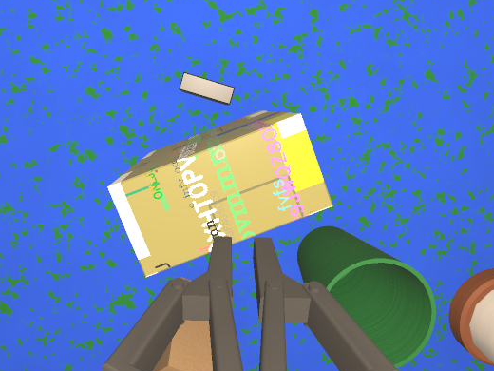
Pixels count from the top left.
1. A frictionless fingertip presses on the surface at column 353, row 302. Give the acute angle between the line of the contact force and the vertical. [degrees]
84
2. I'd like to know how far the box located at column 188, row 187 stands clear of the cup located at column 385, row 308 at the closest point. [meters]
0.057
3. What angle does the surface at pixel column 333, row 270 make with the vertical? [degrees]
5
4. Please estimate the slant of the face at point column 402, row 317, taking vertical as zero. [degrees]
6
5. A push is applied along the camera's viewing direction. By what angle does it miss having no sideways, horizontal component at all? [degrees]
12
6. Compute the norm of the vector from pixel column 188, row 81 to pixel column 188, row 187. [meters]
0.117
